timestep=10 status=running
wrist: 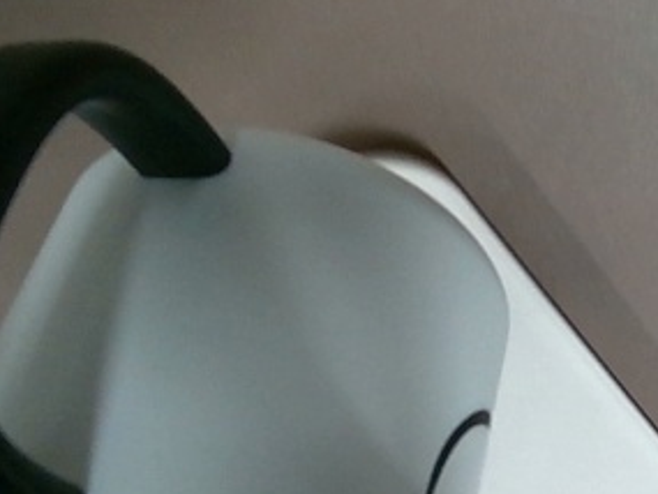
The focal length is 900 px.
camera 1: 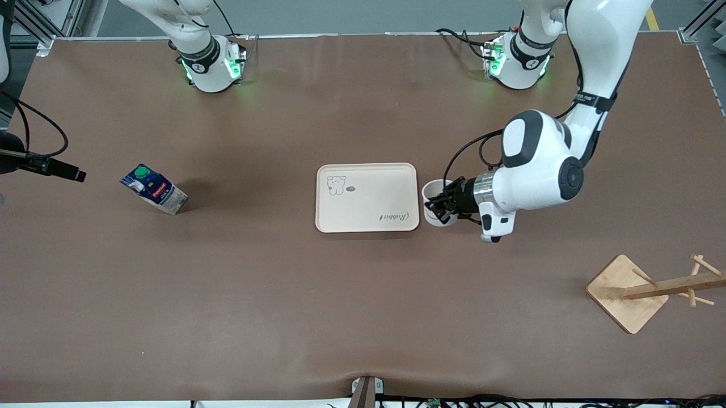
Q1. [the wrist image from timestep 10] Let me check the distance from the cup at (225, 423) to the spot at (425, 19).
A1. 7 inches

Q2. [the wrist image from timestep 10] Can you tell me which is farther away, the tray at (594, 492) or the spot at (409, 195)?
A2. the tray at (594, 492)

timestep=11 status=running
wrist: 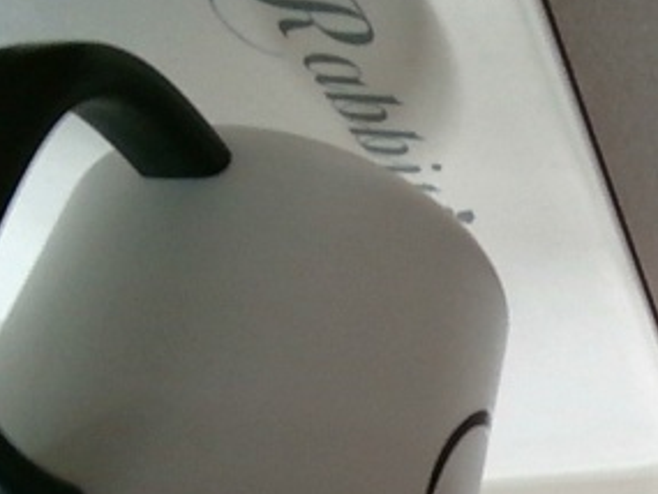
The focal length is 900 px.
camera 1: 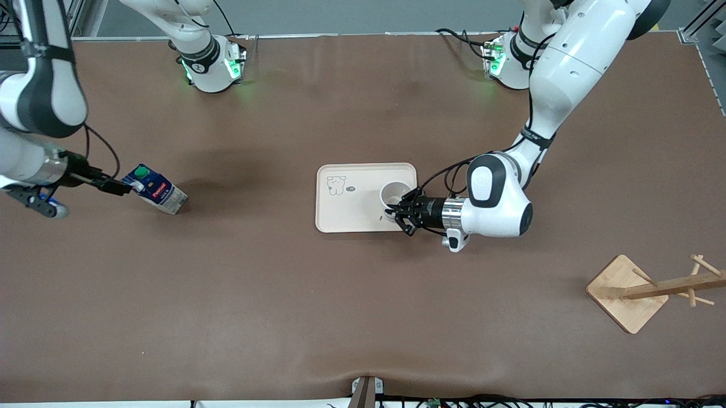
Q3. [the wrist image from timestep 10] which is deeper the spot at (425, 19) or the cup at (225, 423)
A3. the spot at (425, 19)

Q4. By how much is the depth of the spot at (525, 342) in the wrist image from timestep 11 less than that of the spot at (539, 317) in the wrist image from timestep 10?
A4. 3 inches

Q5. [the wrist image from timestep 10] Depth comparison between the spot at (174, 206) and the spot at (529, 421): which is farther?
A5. the spot at (529, 421)

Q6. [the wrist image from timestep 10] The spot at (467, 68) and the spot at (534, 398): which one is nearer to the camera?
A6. the spot at (467, 68)

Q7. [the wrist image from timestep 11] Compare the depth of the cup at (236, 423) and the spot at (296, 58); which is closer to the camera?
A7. the cup at (236, 423)

